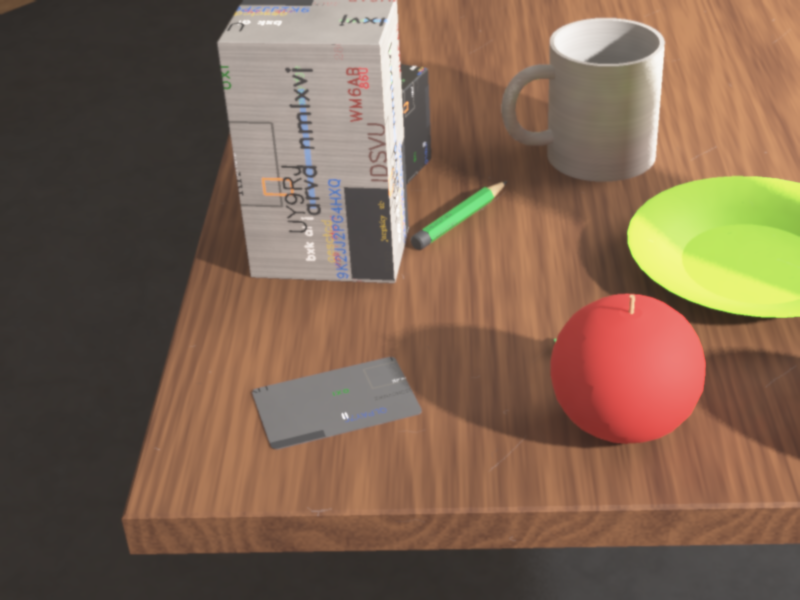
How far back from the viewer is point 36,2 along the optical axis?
3.124 metres

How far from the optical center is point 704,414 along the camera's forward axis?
0.687 m

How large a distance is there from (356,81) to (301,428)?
0.200 m

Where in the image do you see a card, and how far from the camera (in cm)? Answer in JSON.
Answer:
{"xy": [335, 402], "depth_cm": 70.9}

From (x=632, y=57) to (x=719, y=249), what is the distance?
0.582ft

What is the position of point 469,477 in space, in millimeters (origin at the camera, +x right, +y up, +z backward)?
(36, -93, -656)

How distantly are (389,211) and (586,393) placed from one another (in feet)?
0.642

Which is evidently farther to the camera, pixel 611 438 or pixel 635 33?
pixel 635 33

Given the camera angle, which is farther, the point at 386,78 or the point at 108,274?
the point at 108,274

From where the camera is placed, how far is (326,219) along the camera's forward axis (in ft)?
2.559

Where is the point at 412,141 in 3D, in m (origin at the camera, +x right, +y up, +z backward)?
(0.009, 0.112, -0.891)

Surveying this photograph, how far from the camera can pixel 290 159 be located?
0.758m

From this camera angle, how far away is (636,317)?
0.639m

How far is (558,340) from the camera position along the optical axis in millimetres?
660

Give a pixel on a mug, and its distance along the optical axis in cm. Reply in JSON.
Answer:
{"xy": [596, 99], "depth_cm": 85.5}

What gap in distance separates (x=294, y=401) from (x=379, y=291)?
115 mm

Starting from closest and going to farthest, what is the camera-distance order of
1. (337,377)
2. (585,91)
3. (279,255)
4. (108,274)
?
1. (337,377)
2. (279,255)
3. (585,91)
4. (108,274)

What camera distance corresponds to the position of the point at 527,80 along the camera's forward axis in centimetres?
86.7

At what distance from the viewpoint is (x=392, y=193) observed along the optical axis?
0.775m
